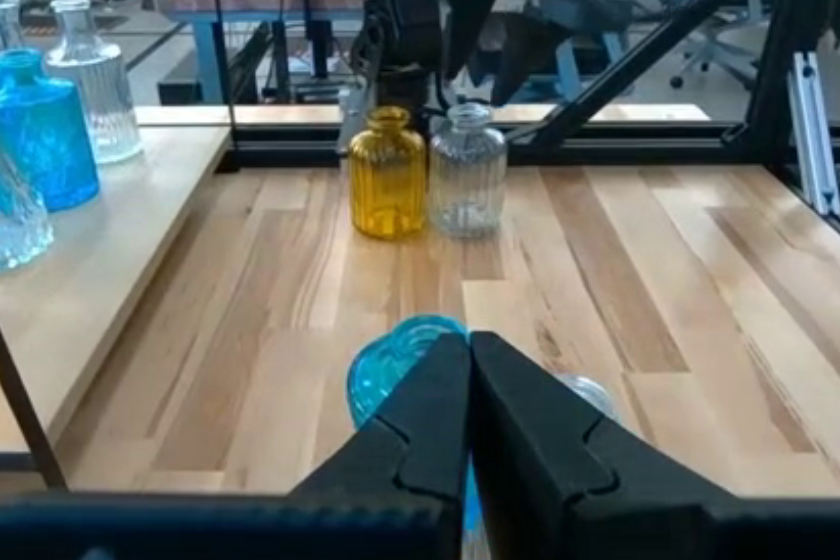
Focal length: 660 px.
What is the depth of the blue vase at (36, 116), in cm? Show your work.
Physical size ≈ 11.7 cm
Opposite edges: (14, 50), (66, 207)
Apparent size = √((66 − 14)² + (207 − 50)²) = 165 px
Distance from the camera = focal length × physical size / apparent size = 660 × 11.7 / 165 = 46.8 cm
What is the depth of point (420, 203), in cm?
53.8
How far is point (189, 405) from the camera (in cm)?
37.8
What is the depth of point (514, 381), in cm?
8.4
